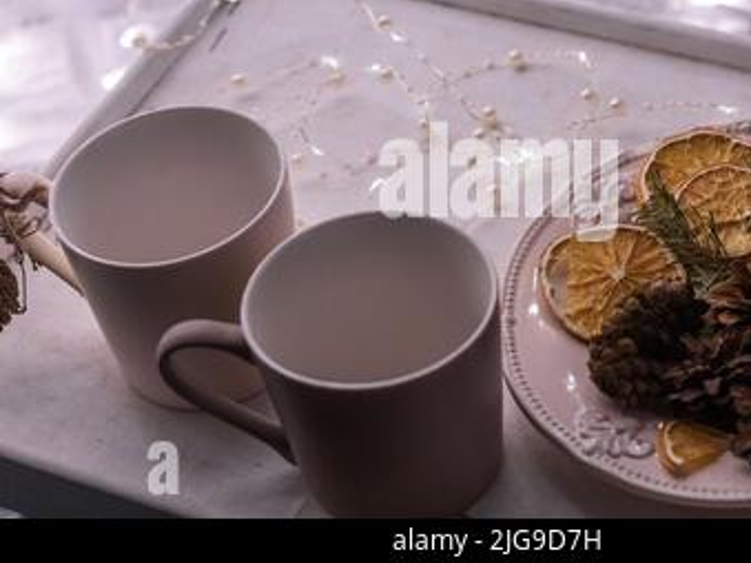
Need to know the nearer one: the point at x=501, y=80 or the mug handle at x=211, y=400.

the mug handle at x=211, y=400

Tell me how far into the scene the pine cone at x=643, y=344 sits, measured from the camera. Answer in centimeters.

around 73.5 cm

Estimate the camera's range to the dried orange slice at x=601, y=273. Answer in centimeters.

around 77.4 cm

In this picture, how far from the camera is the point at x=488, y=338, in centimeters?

around 69.5 cm

